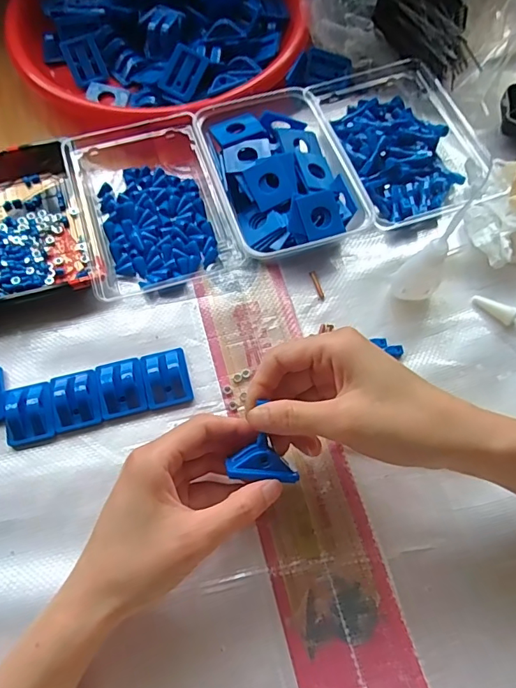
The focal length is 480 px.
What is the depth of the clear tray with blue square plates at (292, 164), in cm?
41.3
